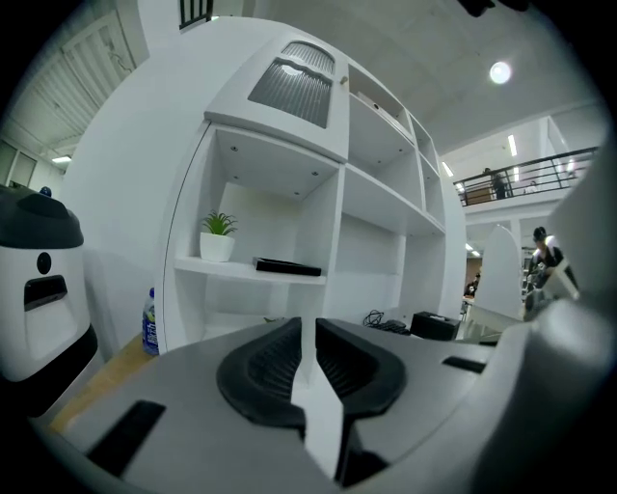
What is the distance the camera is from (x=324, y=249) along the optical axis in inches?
11.51

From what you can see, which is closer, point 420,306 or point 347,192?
point 347,192

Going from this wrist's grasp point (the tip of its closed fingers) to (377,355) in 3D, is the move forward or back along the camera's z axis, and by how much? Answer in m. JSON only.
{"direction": "back", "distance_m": 0.061}

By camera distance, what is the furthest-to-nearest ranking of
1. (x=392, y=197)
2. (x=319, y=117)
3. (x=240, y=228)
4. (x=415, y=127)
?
(x=415, y=127) > (x=240, y=228) > (x=392, y=197) > (x=319, y=117)

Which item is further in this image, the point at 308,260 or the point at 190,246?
the point at 308,260

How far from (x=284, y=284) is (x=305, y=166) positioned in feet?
1.37

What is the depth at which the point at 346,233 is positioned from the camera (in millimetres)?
641

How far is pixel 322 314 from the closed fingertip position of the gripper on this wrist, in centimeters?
16.8

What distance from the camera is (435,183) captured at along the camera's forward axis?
62.7 centimetres

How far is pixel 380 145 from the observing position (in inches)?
20.59

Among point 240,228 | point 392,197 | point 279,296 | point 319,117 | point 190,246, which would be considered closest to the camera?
point 190,246

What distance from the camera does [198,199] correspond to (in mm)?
219

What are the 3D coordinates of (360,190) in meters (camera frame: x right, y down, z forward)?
(0.149, -0.161, 0.386)

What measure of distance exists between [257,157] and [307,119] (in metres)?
0.13

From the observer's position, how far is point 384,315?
0.69 meters

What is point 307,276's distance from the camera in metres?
0.25

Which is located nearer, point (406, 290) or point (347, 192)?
point (347, 192)

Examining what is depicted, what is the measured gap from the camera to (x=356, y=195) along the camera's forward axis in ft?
1.38

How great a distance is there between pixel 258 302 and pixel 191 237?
36.2 cm

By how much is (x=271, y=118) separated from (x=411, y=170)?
59.7cm

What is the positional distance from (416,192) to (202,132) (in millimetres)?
688

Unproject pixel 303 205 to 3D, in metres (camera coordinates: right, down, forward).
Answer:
(-0.015, -0.137, 0.462)

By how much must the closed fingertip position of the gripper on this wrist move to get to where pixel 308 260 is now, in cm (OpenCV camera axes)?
(-0.7, -2.1, 24.4)

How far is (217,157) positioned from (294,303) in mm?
400

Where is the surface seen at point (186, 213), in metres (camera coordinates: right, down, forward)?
(-0.189, -0.052, 0.186)

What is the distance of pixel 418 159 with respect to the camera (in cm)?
48.6

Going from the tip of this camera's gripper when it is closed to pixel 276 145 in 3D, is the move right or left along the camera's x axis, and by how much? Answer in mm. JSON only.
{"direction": "left", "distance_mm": 67}
